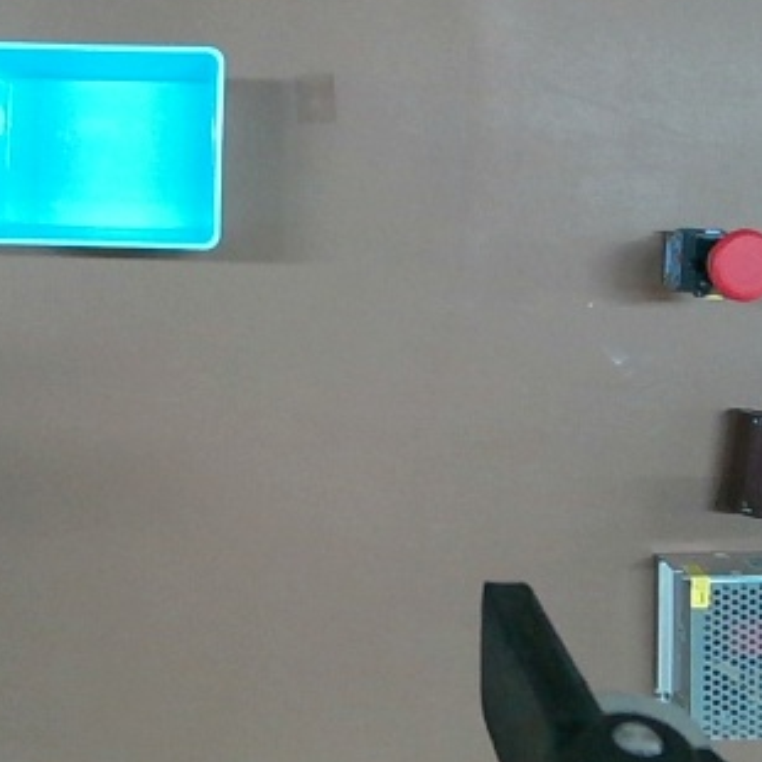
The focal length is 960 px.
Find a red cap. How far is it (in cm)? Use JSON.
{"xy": [746, 261], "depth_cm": 49.9}
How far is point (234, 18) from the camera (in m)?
0.57
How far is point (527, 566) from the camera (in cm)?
58.4
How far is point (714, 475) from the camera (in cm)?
58.1
